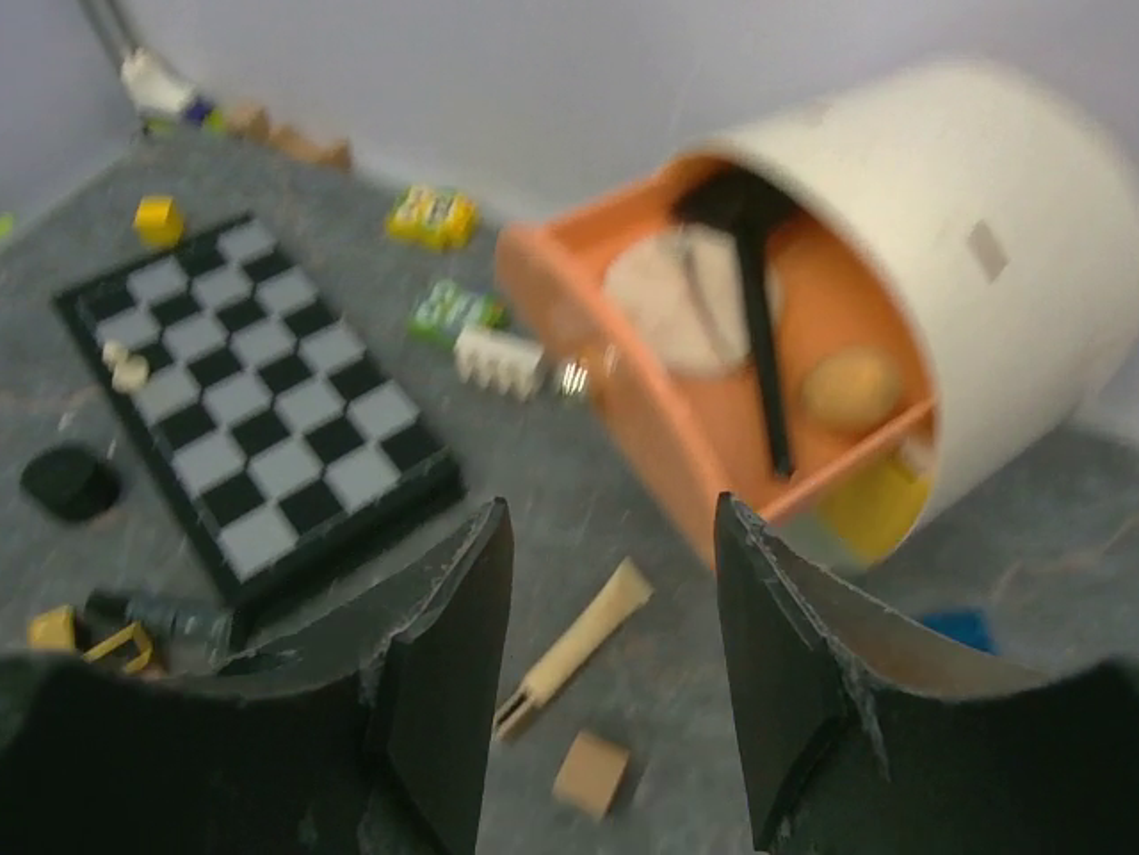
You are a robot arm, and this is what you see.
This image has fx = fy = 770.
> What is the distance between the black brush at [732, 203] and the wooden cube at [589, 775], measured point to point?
A straight line from the black brush at [732, 203] to the wooden cube at [589, 775] would be 306 mm long.
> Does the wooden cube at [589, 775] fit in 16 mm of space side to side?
No.
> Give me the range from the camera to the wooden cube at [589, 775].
Looking through the camera, the wooden cube at [589, 775] is about 398 mm away.
